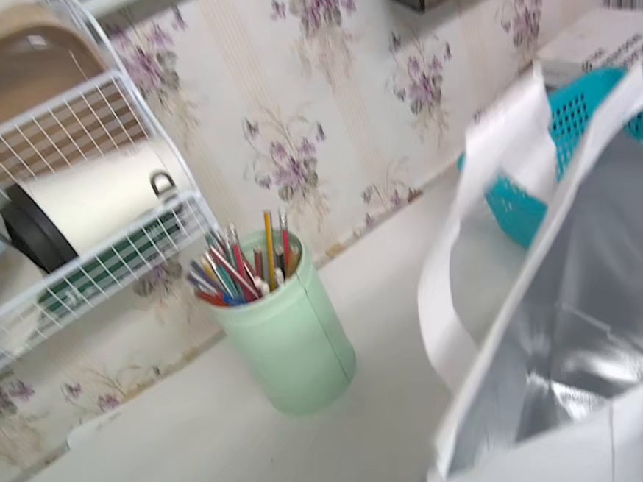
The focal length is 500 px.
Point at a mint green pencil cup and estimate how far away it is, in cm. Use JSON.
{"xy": [282, 330], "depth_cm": 44.7}
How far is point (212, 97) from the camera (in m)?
0.58
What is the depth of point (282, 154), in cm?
64.7
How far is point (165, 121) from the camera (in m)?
0.56
